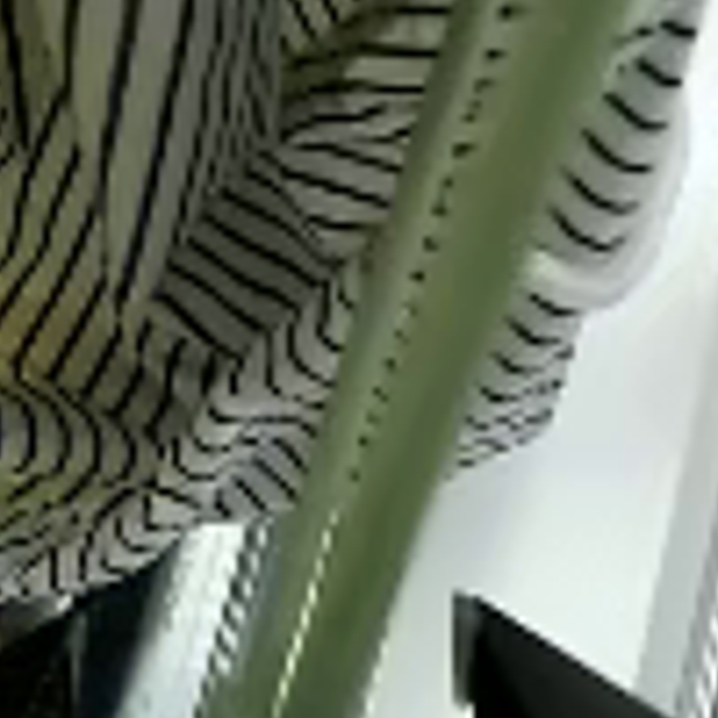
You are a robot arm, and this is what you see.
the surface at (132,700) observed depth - 294mm
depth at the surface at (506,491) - 339mm
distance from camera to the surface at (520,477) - 341mm
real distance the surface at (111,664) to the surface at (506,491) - 88mm
